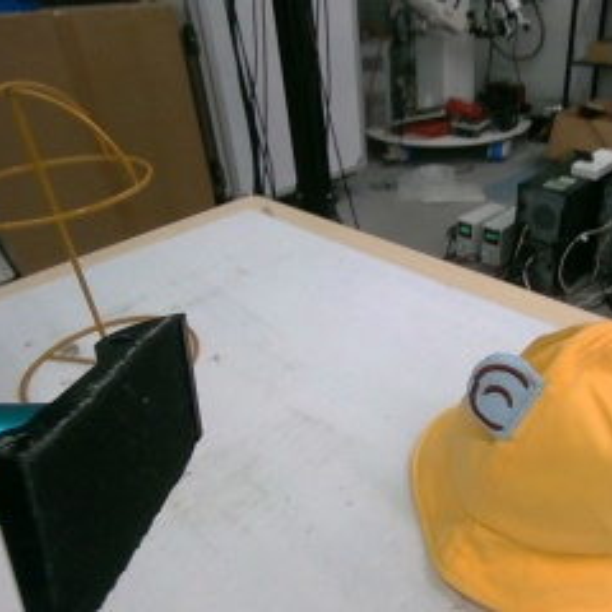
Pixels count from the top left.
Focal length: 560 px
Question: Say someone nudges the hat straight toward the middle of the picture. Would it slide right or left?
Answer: left

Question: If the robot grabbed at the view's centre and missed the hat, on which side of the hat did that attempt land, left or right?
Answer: left

